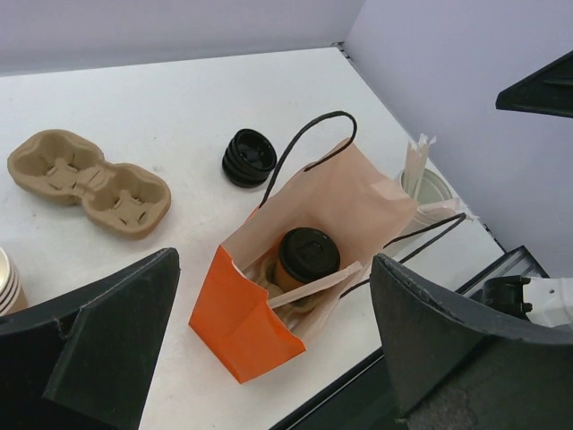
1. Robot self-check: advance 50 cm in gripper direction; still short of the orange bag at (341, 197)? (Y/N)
N
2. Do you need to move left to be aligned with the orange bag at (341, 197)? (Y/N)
N
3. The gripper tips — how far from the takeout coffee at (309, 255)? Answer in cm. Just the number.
32.6
